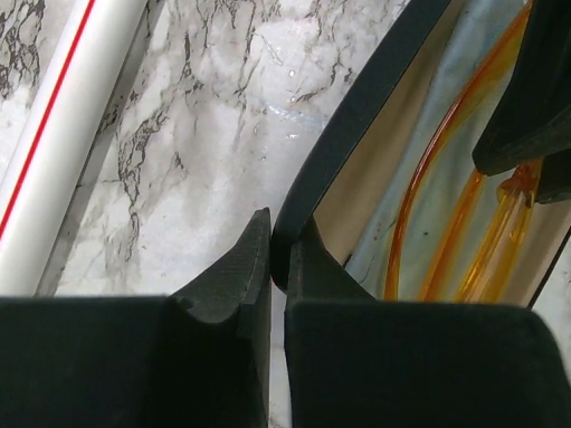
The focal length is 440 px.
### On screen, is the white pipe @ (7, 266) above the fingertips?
no

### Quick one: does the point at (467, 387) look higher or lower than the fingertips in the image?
lower

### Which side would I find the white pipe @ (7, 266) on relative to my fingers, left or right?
left

